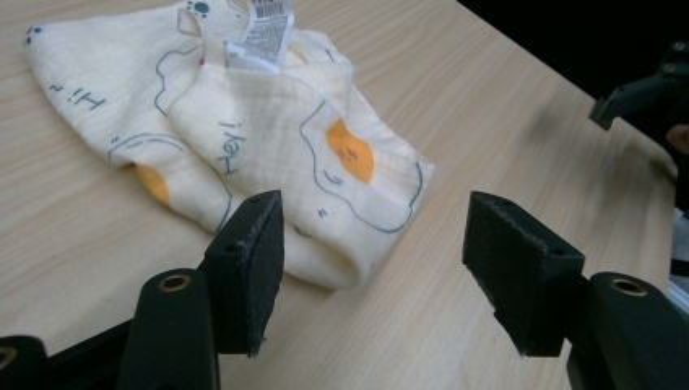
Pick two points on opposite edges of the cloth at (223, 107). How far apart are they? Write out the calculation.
Actual size ≈ 21.8 cm
Opposite edges: (71, 21), (411, 215)
Apparent size = √((411 − 71)² + (215 − 21)²) = 391 px
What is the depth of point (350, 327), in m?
0.165
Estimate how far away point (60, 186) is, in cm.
16.0
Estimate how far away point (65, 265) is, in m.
0.144
